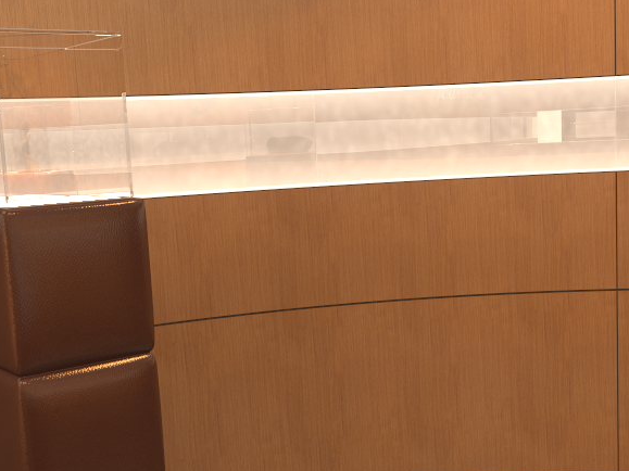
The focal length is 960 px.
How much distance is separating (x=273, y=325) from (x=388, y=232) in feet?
2.09

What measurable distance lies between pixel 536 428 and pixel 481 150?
127 cm

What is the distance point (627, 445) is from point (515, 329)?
0.73 meters

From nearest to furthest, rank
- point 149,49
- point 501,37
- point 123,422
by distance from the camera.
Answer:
point 123,422 → point 149,49 → point 501,37

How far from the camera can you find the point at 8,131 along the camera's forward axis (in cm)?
274

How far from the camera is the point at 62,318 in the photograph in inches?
111

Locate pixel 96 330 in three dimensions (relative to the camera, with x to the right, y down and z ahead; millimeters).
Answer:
(-654, 285, 2884)

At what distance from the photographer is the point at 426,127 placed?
4.15 meters

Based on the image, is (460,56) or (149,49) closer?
(149,49)

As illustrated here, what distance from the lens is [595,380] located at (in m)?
4.24

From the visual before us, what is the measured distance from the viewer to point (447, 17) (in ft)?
13.5

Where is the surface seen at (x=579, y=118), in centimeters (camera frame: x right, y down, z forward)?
(113, -50, 413)

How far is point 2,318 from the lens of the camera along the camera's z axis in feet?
9.07

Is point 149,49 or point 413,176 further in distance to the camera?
point 413,176

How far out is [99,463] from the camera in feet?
9.53

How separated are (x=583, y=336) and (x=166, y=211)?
1.89 meters

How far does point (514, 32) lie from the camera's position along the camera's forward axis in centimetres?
411

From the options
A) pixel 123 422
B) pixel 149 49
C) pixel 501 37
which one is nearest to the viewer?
pixel 123 422

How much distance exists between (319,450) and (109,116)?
193 centimetres

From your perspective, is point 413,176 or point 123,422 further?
point 413,176

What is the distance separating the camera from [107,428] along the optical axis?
9.56 ft

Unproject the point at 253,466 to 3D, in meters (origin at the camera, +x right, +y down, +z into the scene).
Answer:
(-0.26, 0.99, 4.11)

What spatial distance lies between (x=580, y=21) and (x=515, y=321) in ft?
4.32
